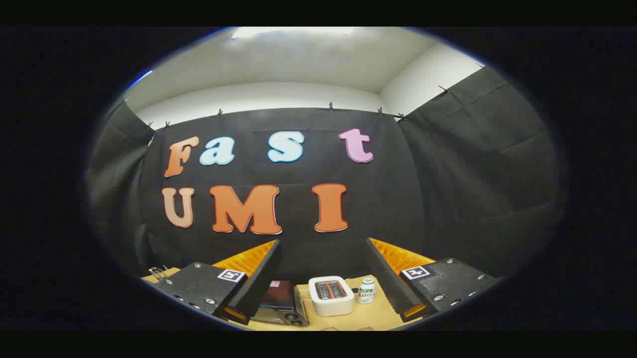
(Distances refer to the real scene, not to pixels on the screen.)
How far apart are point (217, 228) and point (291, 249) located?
41.2 cm

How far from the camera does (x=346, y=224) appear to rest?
2.756ft

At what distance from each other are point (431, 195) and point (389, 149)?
45.9cm

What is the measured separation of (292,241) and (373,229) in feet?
1.48

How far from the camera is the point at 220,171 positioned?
79.4 cm

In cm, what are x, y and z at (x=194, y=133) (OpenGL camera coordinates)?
(-89.4, 41.8, -81.8)

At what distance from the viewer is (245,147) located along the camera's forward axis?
861mm

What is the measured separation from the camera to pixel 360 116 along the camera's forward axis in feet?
3.57

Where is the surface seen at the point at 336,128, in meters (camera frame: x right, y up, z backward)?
(0.090, 0.432, -1.012)

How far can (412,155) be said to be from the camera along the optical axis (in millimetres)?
1063

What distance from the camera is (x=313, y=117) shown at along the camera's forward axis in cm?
101.1

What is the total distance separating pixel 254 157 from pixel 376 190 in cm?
74.6

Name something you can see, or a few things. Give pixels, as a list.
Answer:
- white pop-up toaster (330, 296)
- toaster oven (279, 306)
- worktop (378, 315)
- green label (367, 290)

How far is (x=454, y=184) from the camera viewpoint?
0.74m

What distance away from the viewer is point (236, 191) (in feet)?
2.57
